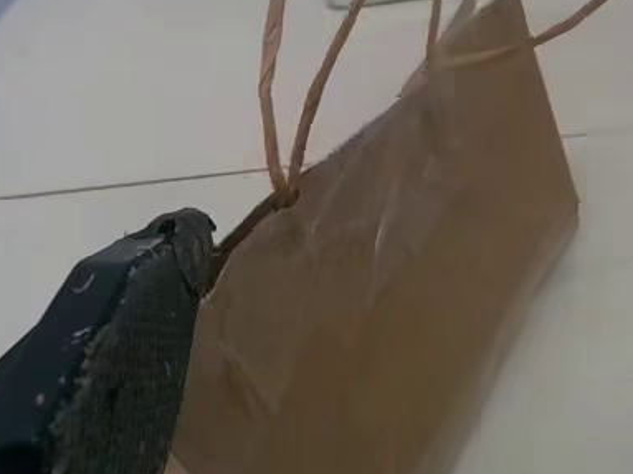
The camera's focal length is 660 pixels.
1. The spot at pixel <167, 246> is how far from the camera (centimeters)?
8.9 cm
2. From the camera's point of view, is the spot at pixel <496, 362> or the spot at pixel <458, 91> farther away?
The spot at pixel <496, 362>
3. please estimate depth for the spot at pixel <151, 387>
Measure in centimeters.
8.1 cm
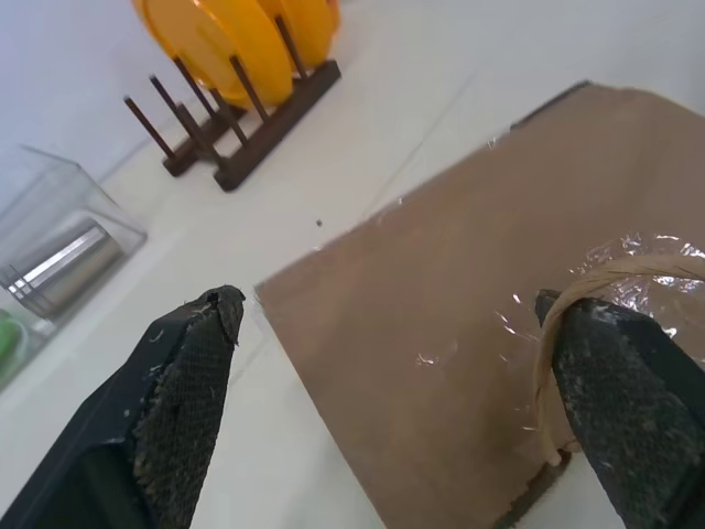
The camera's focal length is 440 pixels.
4. The spot at pixel <19, 396> is how far from the camera (centimeters)?
36.1 cm
5. From the camera's point of view, is the spot at pixel <161, 230> or the spot at pixel <614, 441> farther away?
The spot at pixel <161, 230>
6. please estimate depth for the spot at pixel <63, 172>
Measure in centimeters.
51.4 cm
